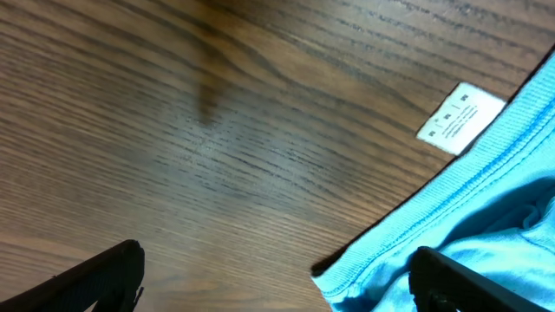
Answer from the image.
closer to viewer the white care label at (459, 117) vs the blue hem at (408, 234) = white care label
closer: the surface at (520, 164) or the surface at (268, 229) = surface at (520, 164)
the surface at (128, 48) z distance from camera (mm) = 102
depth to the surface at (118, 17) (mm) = 97
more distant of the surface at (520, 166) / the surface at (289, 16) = surface at (520, 166)
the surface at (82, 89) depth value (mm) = 113
